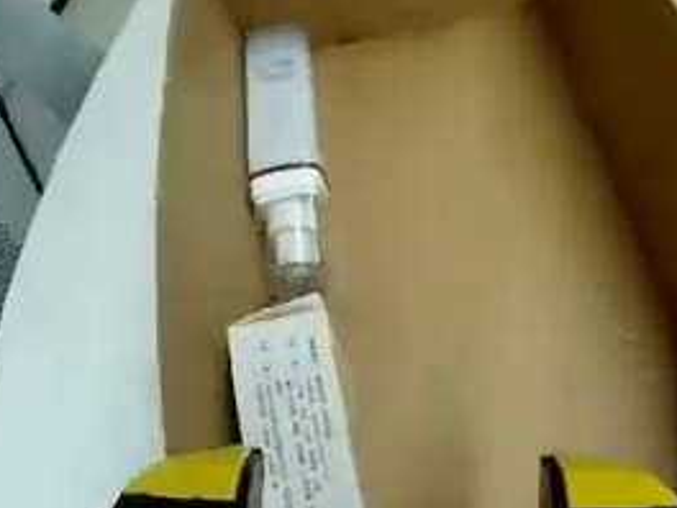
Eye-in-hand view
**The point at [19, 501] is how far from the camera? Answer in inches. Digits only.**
7.7

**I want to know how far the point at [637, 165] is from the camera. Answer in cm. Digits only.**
18.0

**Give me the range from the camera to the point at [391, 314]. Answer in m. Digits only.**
0.198

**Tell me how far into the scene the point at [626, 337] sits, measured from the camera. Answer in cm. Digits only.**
17.8

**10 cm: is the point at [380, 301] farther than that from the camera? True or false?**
True

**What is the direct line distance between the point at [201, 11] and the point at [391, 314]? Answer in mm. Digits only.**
134

